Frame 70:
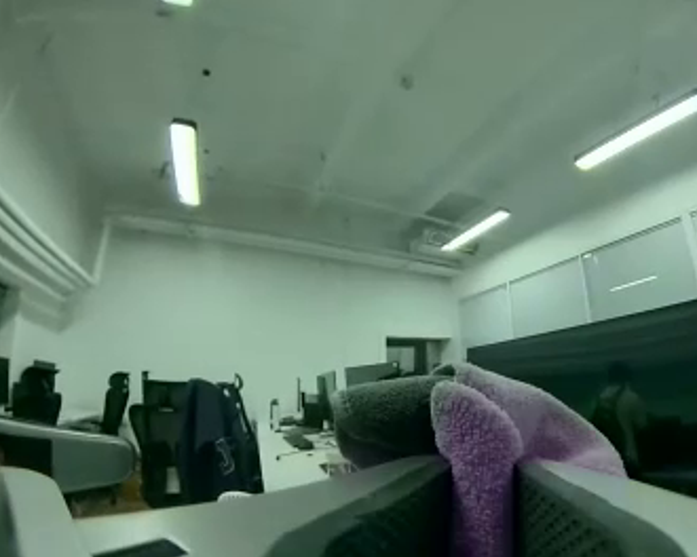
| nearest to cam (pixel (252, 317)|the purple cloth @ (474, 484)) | purple cloth @ (474, 484) |
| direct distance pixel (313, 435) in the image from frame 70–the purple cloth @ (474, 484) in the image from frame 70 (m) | 2.66 |
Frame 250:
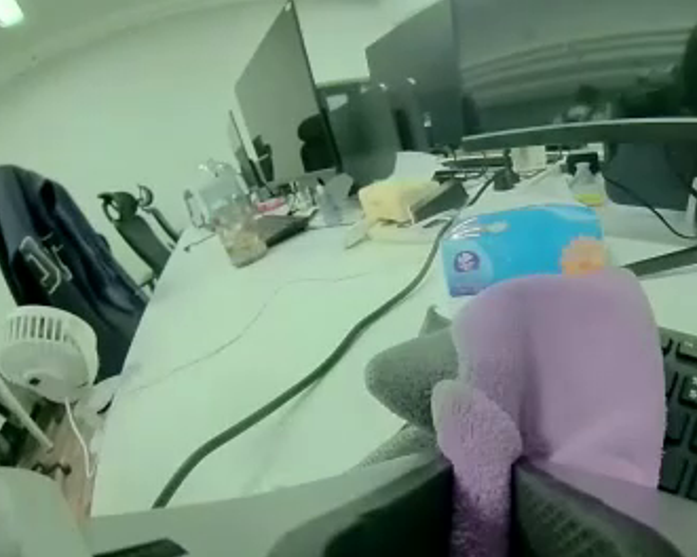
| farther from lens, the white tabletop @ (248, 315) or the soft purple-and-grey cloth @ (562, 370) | white tabletop |
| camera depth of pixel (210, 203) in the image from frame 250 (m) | 0.65 |
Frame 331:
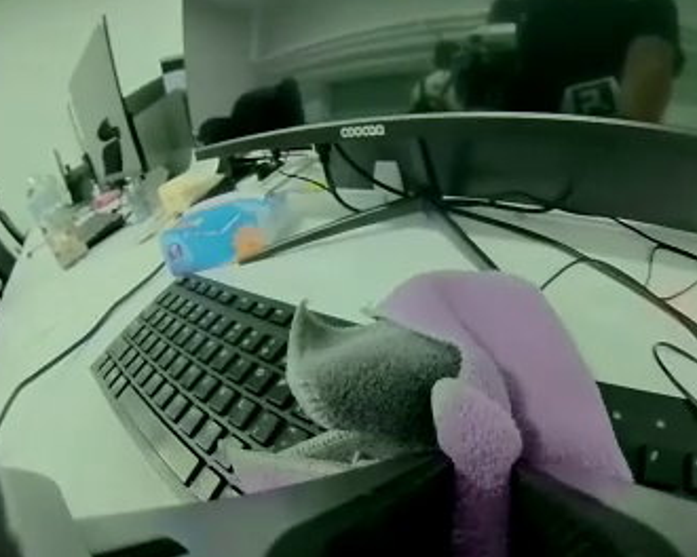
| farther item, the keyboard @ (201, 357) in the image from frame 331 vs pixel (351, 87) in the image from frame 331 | pixel (351, 87) in the image from frame 331 |
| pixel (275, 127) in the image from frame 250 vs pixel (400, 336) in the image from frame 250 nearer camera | pixel (400, 336) in the image from frame 250 |
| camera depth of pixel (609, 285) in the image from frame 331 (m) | 0.19 |
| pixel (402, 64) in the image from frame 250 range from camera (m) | 0.92 |
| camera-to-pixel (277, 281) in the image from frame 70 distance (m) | 4.75 |
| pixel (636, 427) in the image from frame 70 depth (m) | 0.34 |
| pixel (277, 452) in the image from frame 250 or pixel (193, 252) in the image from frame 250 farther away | pixel (193, 252) in the image from frame 250 |
